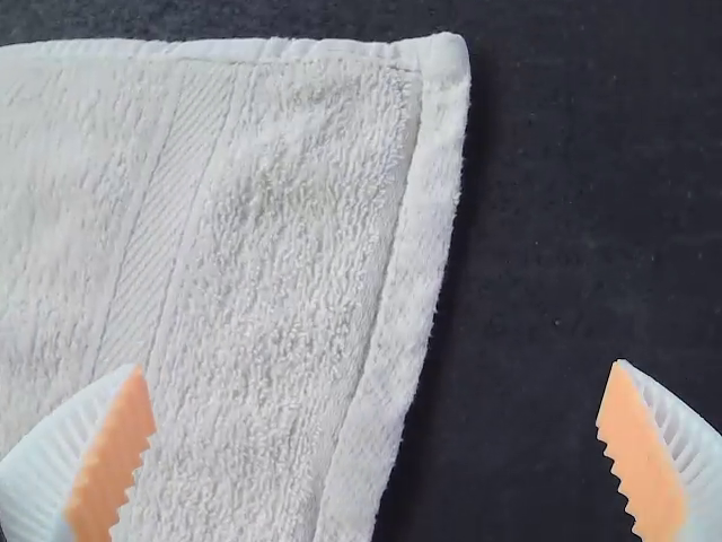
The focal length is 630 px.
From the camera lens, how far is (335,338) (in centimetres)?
15.2

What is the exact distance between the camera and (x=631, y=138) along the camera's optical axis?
0.155m

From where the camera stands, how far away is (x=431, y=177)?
0.516ft

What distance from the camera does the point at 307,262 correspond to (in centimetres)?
15.8

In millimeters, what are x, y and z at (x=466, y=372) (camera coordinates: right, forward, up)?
(23, 148, -21)

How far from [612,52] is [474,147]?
5.6 cm

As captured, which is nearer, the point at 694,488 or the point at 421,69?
the point at 694,488

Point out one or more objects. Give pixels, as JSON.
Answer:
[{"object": "woven band", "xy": [164, 226]}]

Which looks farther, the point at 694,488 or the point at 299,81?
the point at 299,81

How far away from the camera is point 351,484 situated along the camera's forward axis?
0.142 m

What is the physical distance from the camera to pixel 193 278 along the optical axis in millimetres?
163

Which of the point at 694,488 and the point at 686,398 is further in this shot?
the point at 686,398

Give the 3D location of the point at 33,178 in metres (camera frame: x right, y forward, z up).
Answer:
(-0.116, 0.182, 0.036)

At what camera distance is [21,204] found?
0.179 meters

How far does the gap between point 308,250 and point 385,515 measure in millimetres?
70

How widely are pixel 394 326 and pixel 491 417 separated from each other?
0.032 m

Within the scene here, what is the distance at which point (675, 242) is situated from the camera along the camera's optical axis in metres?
0.146

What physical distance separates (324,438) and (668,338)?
0.297 ft
